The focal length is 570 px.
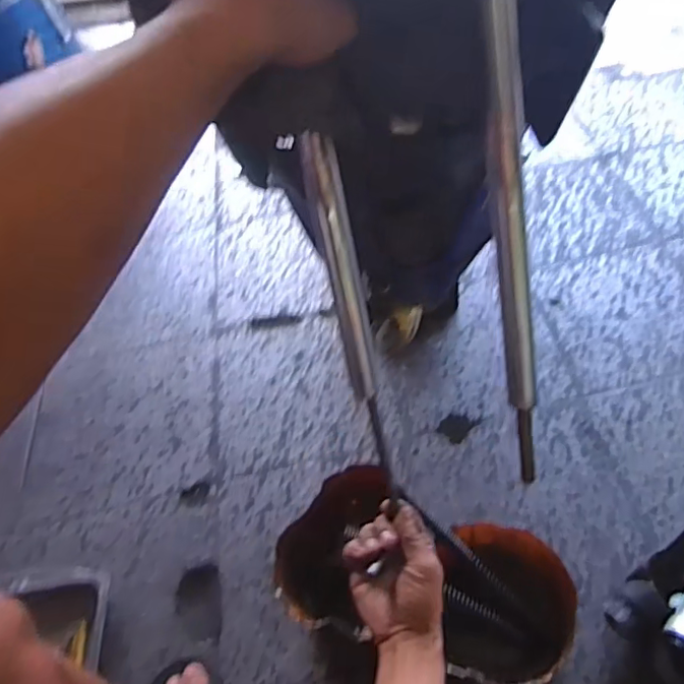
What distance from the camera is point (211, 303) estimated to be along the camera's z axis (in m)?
1.163

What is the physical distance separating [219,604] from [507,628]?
389 mm

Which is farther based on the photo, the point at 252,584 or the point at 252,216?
the point at 252,216

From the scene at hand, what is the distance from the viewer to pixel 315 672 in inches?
29.91

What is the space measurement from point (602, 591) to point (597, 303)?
50.3 cm

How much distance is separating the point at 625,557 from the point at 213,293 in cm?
86.2

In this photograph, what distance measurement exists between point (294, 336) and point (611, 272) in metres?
0.622

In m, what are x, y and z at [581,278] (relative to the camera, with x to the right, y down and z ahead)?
(0.468, -0.124, 1.044)

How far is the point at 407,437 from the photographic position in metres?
0.922

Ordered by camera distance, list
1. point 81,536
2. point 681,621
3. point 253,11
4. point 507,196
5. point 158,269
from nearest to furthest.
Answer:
point 253,11 < point 507,196 < point 681,621 < point 81,536 < point 158,269

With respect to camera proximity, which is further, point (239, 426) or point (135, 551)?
point (239, 426)

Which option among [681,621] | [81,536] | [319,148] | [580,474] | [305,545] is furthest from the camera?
[81,536]

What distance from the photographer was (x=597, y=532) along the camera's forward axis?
0.788 m

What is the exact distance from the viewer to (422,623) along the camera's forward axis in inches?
21.33

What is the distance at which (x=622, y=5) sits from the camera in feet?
5.057

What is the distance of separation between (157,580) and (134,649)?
85mm

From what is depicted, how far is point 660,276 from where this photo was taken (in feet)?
3.347

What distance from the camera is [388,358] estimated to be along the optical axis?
3.307ft

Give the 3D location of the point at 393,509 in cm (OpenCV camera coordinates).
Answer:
(5.6, 16.7, 58.0)

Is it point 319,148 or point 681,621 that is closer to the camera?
point 319,148

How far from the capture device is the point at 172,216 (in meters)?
1.329

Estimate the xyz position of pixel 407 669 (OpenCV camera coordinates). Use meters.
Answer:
(0.062, 0.291, 0.524)

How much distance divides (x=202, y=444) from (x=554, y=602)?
1.920 feet
